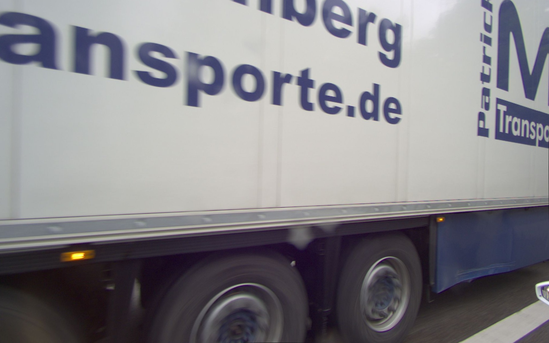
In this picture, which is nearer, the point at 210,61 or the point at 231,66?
the point at 210,61

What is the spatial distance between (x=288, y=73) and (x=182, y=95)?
0.70 m

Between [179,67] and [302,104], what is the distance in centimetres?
81

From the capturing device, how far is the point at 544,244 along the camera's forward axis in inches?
185

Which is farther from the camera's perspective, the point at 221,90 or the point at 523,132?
the point at 523,132

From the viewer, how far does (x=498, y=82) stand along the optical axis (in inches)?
116

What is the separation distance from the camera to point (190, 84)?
51.5 inches

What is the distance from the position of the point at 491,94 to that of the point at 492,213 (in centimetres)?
123

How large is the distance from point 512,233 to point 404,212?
1753 millimetres

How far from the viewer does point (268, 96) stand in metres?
1.63

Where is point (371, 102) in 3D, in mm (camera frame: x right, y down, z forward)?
(701, -506, 2092)

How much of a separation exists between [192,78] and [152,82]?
0.60ft

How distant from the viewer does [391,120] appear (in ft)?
7.23

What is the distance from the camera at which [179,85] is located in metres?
1.28

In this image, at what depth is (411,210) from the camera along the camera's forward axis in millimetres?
2307

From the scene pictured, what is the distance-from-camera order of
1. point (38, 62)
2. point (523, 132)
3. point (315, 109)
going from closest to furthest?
1. point (38, 62)
2. point (315, 109)
3. point (523, 132)

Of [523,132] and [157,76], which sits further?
[523,132]

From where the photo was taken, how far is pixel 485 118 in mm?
2898

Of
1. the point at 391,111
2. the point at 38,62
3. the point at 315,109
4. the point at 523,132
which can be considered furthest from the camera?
the point at 523,132

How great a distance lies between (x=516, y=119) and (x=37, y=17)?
4.27 m

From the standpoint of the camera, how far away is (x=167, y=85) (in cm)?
128

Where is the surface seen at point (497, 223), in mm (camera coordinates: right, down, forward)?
(2493, 547, 3173)

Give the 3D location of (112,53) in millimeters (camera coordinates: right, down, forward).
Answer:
(-766, -536, 1311)
